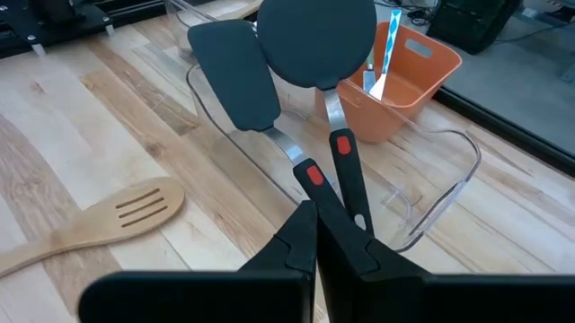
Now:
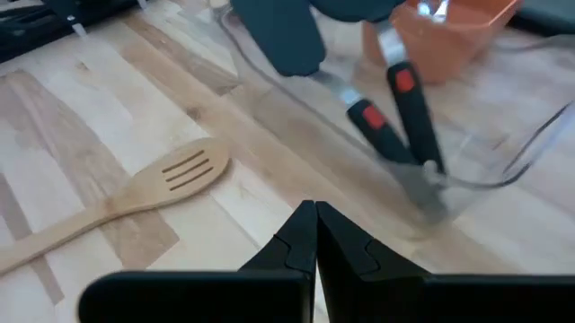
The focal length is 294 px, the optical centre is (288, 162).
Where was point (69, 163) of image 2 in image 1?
[13, 192]
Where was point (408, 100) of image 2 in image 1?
[345, 162]
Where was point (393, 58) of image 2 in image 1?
[335, 123]
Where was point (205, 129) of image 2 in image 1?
[162, 167]
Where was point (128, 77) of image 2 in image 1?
[87, 105]
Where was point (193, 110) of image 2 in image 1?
[152, 147]
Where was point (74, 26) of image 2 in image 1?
[33, 46]
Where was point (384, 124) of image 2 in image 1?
[324, 182]
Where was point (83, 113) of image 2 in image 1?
[34, 138]
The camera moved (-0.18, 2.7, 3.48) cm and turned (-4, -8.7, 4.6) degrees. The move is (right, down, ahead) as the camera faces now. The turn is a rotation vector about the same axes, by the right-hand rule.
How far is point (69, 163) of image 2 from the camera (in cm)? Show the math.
Same point in image 1: (13, 192)
Lens distortion: small
Without the rotation = (13, 192) rotated by (4, 8.7, -4.6) degrees = (90, 187)
Parallax in y = 187 - 163 = 24 px
Pixels from centre = 187 - 162 = 25 px
Depth = (focal length × move down - pixels from centre × move ahead) / parallax = (294 × 2.7 - 25 × 3.48) / 24 = (793.8 - 87) / 24 = 706.8 / 24 = 29.4 cm
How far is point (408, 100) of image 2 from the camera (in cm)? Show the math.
Same point in image 1: (345, 162)
Lens distortion: small
Without the rotation = (345, 162) rotated by (4, 8.7, -4.6) degrees = (392, 134)
Parallax in y = 134 - 100 = 34 px
Pixels from centre = 134 - 162 = -28 px
Depth = (focal length × move down - pixels from centre × move ahead) / parallax = (294 × 2.7 - (-28) × 3.48) / 34 = (793.8 - (-97.44)) / 34 = 891.24 / 34 = 26.2 cm
